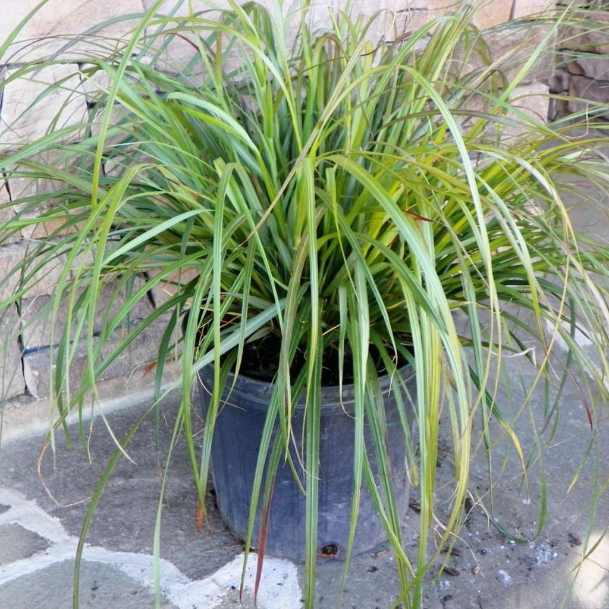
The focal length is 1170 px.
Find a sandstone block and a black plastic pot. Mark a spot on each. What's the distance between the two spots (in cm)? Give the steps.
Sandstone block: pixel (78, 369), depth ~ 182.8 cm
Black plastic pot: pixel (286, 490), depth ~ 149.5 cm
Gap in the image plane ~ 35.8 cm
Depth gap = 182.8 - 149.5 = 33.3 cm
Distance = sqrt(gap in the image plane**2 + depth gap**2) = sqrt(35.8**2 + 33.3**2) = 48.9 cm
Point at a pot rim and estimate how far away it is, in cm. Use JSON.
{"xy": [266, 389], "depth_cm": 140.3}
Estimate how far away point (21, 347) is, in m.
1.783
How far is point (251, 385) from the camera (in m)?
1.412
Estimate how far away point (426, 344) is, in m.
1.231
